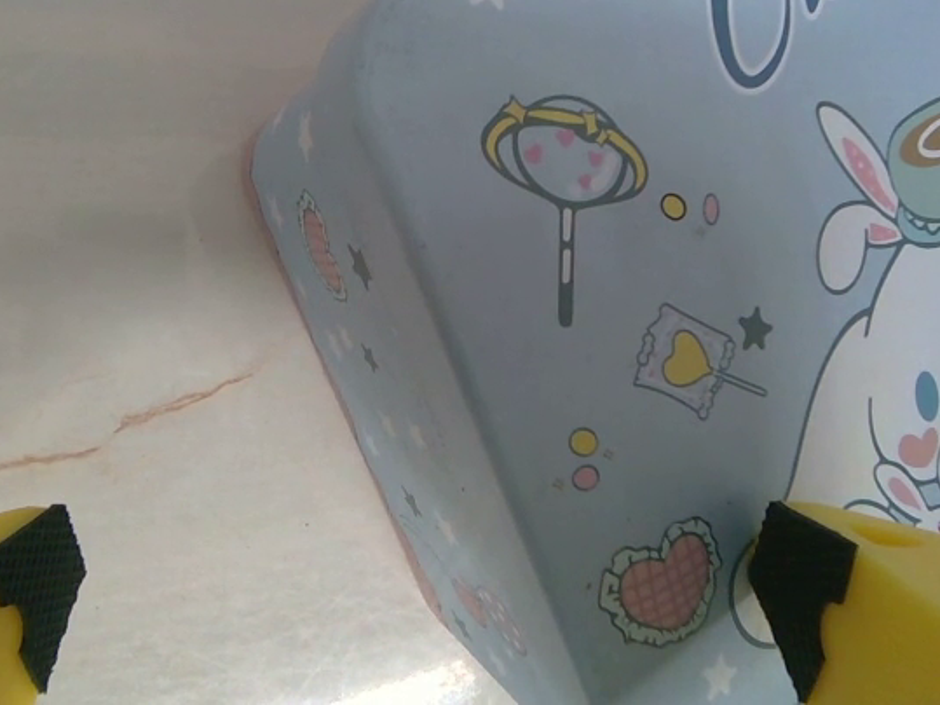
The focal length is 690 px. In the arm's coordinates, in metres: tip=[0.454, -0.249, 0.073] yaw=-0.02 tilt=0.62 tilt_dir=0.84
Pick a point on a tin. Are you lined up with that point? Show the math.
Tin: at (626, 304)
Going straight down, the gripper lands at: (305, 458)
Gap right in the image ≈ 0.023 m
Gap up in the image ≈ 0.031 m
Image right, in the arm's axes = (cos(yaw), sin(yaw)) = (cos(-0.02), sin(-0.02)) = (1.000, -0.020)
Image up, in the arm's axes = (-sin(yaw), cos(yaw)) = (0.020, 1.000)
Move = gap right * image right + gap up * image up = 0.023 * (1.000, -0.020) + 0.031 * (0.020, 1.000) = (0.024, 0.031) m
New position = tip + move = (0.454, -0.249) + (0.024, 0.031) = (0.478, -0.218) m
Distance to move = sqrt(0.024^2 + 0.031^2) = 0.039 m
Lined up (within 0.02 m)? 0.039 >= 0.02, so no
